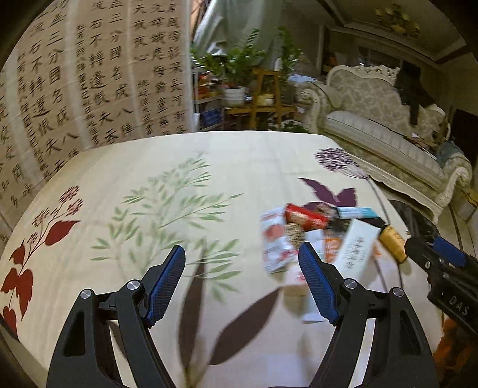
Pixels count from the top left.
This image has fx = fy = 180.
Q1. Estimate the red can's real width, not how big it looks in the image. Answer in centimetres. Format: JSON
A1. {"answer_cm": 2.1}

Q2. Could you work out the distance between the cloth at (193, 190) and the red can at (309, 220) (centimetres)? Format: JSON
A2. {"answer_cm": 16.1}

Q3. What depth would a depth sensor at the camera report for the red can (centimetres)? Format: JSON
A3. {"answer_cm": 19.0}

